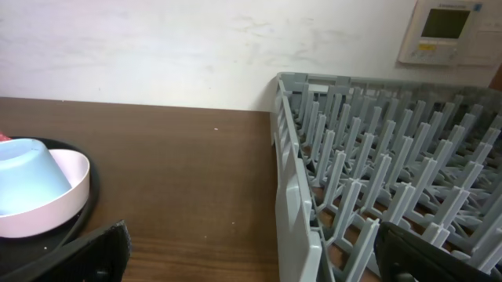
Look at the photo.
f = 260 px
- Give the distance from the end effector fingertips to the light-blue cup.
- 28.3 centimeters
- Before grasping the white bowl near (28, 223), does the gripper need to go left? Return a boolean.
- true
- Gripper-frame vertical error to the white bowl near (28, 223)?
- down: 11.5 centimeters
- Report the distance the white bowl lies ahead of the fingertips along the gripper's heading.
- 12.7 centimeters
